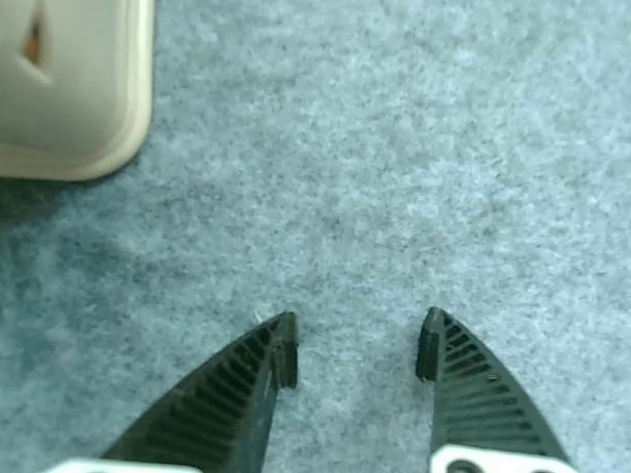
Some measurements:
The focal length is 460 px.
Query: Judging from the image, how far is the surface at (510, 45) from the surface at (552, 229)?
Result: 5.8 cm
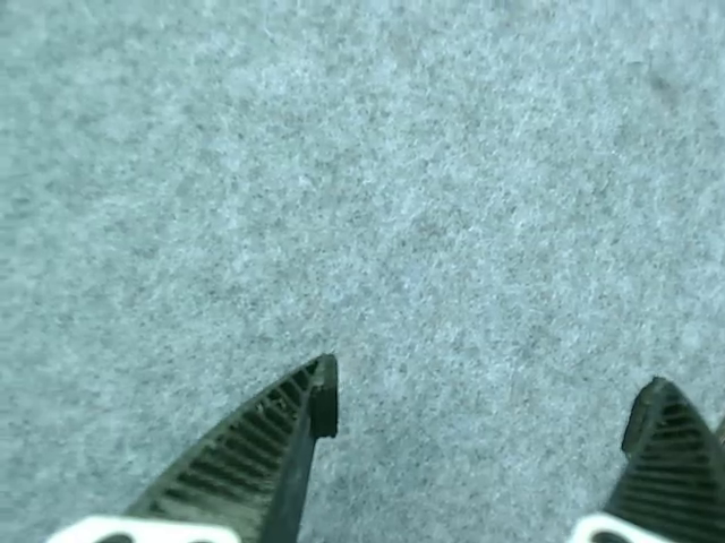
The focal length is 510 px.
Query: Judging from the image, how far is the surface at (181, 24) from the surface at (13, 126)?
Result: 5.5 cm
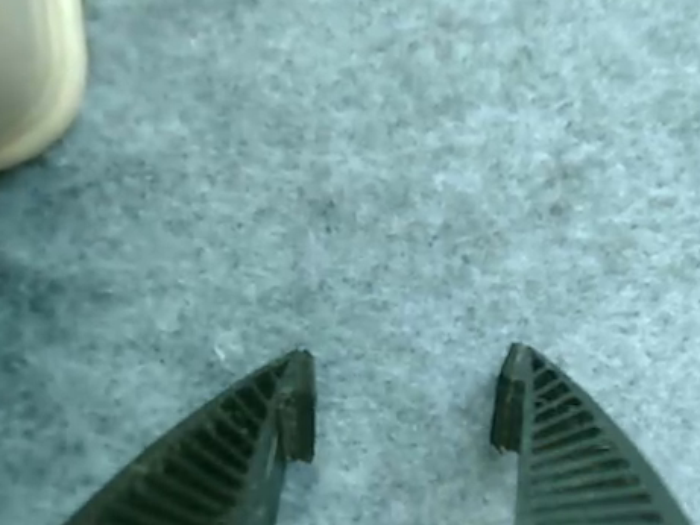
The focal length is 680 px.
Query: Judging from the image, how far is the surface at (149, 131) from the surface at (11, 410)?
Result: 5.3 cm
